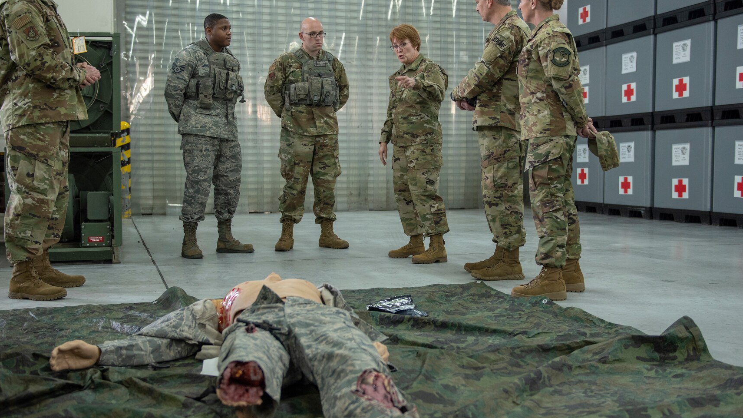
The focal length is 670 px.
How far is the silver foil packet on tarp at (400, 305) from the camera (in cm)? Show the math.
Edges: (366, 306), (428, 314)
True size ≈ 28.5 cm
Apparent size = √((428 − 366)² + (314 − 306)²) = 63 px
Depth = focal length × true size ÷ apparent size = 670 × 28.5 ÷ 63 = 303.1 cm
